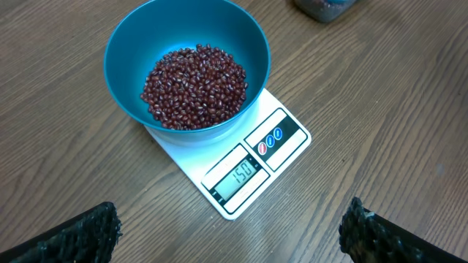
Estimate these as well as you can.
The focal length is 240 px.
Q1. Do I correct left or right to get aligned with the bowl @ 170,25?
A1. Left

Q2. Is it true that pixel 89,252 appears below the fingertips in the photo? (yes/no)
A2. Yes

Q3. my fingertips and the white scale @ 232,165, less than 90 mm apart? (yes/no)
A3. No

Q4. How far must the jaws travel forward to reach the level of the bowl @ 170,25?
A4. 246 mm

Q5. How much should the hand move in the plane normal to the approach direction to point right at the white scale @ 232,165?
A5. Left by 2 mm, then down by 92 mm

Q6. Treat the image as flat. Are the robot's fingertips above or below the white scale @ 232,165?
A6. Below

